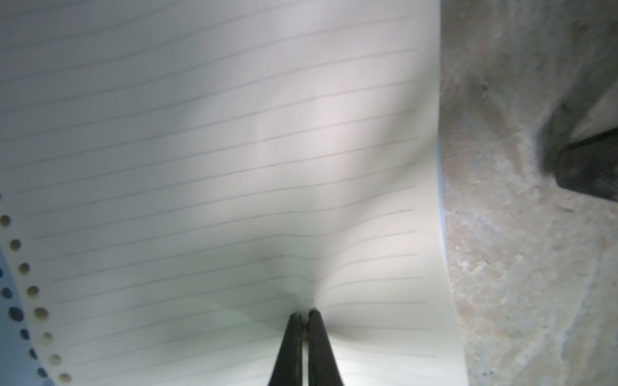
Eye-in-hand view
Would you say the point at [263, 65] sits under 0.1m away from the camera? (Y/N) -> Y
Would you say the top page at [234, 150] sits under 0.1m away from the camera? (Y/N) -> Y
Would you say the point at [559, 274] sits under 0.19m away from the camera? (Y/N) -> Y
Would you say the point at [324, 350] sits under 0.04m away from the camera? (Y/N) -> N
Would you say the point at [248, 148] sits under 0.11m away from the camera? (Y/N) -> Y
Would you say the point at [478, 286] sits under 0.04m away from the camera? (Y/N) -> N
